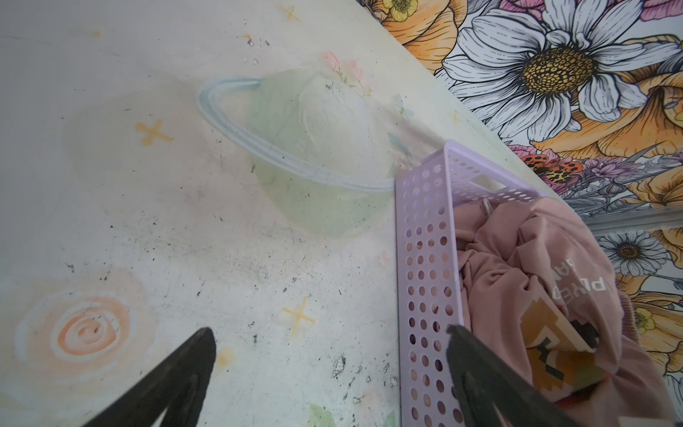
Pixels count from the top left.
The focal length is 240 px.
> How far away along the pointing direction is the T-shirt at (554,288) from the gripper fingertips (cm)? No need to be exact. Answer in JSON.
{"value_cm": 12}
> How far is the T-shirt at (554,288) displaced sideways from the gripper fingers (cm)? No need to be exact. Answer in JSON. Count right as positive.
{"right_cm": 23}
